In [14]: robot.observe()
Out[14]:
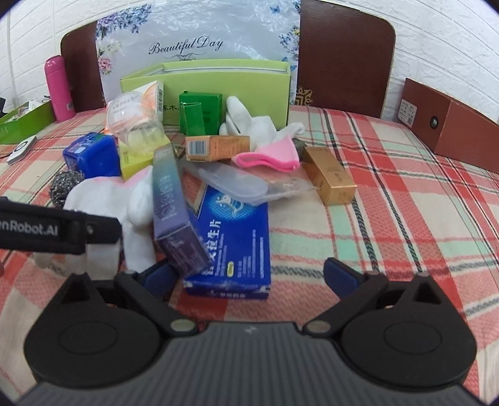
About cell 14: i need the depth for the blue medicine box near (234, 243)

6.3 inches

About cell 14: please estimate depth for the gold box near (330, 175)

8.8 inches

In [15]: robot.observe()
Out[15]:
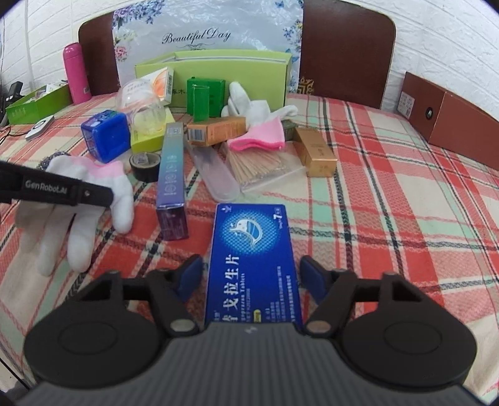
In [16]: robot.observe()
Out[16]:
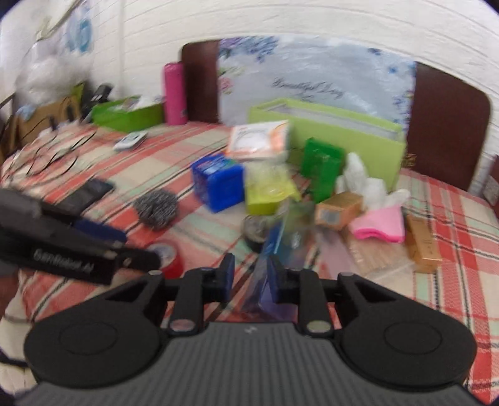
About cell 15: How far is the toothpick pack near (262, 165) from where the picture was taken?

9.4 inches

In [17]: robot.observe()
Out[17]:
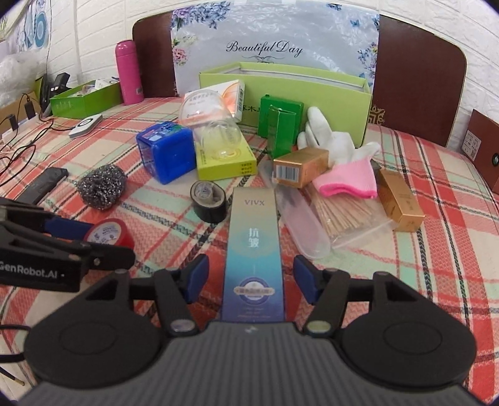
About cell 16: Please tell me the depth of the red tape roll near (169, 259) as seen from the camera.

7.9 inches

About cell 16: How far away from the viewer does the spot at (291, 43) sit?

17.1 inches

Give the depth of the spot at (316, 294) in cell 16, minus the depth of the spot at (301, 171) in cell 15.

-6.9 inches

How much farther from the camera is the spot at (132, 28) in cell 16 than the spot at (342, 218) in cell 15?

17.0 inches

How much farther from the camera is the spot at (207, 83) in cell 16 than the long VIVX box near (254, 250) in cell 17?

17.7 inches

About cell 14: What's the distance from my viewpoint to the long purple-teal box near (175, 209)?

5.1 inches

